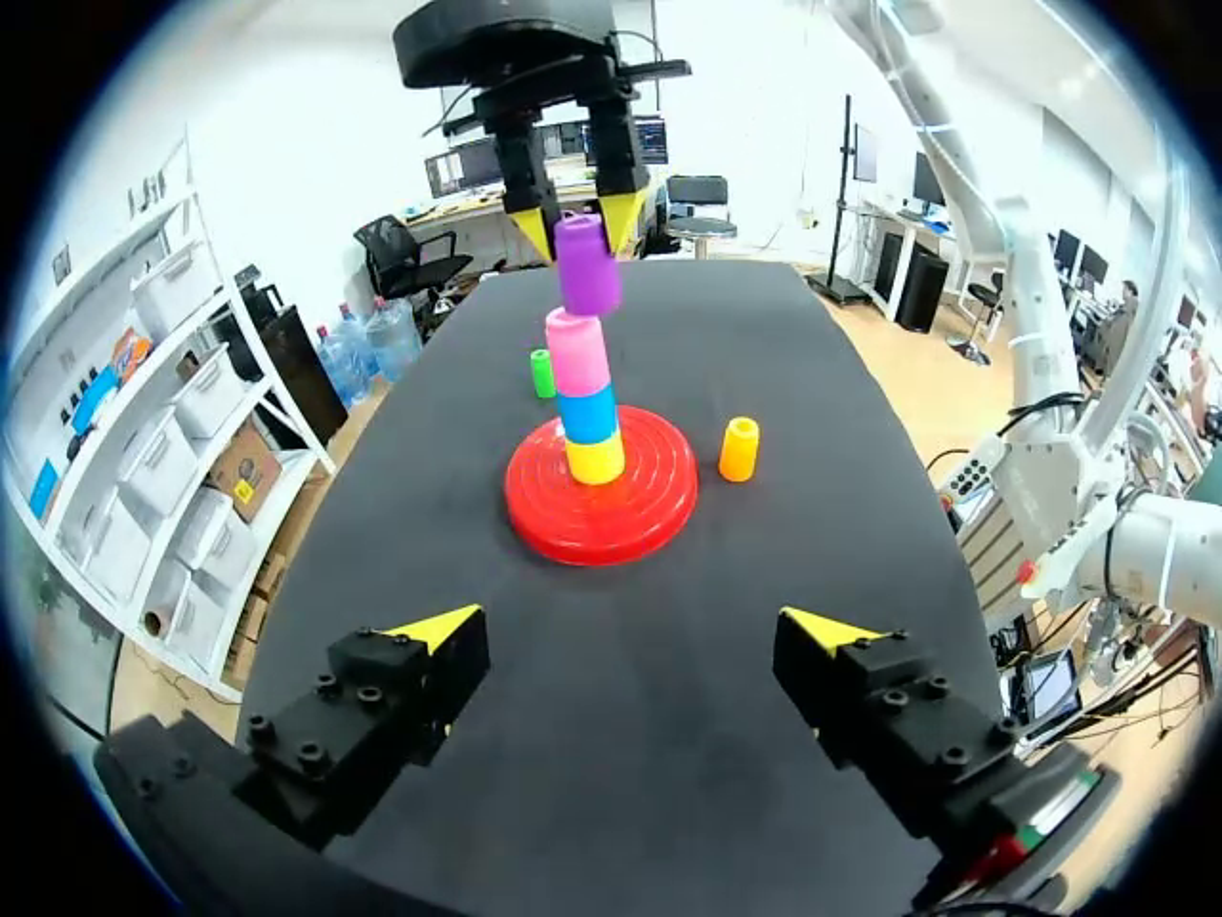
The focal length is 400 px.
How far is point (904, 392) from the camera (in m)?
1.488
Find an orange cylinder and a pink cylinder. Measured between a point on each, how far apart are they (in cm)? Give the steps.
Orange cylinder: pixel (739, 449), depth ≈ 33.3 cm
Pink cylinder: pixel (575, 352), depth ≈ 25.2 cm
Offset across the image ≈ 14.2 cm
Depth offset = 33.3 − 25.2 = 8.1 cm
Straight-line distance = √(offset across the image² + depth offset²) = √(14.2² + 8.1²) = 16.3 cm
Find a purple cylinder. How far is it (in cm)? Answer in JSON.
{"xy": [587, 264], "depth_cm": 19.7}
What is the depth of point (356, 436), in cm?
156.3
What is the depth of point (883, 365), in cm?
163.5
